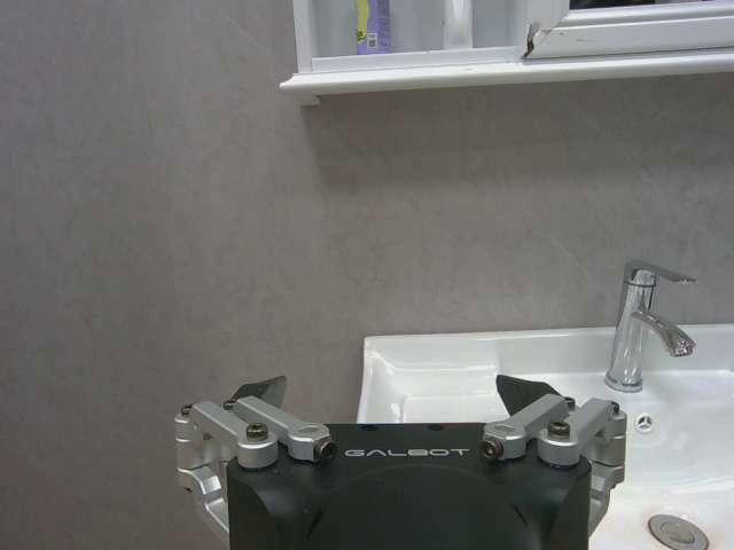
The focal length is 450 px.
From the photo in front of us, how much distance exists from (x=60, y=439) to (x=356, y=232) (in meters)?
0.675

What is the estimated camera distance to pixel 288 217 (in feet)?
2.308

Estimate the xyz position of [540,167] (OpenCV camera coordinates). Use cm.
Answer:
(25.6, -16.8, 67.0)

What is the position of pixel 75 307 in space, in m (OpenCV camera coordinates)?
(-0.498, 0.046, 0.756)

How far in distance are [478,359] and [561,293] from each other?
169 millimetres

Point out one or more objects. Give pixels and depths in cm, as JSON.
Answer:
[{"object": "tap", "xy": [637, 332], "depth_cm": 64.0}]

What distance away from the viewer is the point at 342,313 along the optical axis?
2.428ft

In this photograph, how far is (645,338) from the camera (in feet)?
2.118

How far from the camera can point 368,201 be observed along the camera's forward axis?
0.692 m

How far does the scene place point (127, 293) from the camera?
747 mm

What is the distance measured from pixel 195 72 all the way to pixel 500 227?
51.0cm

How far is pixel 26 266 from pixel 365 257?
56.4 cm

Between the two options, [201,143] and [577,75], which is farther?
[201,143]

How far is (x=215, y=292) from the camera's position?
0.741 m

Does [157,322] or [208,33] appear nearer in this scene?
[208,33]

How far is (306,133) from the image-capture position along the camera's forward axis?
670 mm

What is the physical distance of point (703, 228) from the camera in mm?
684

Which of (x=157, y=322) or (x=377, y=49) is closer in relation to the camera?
(x=377, y=49)
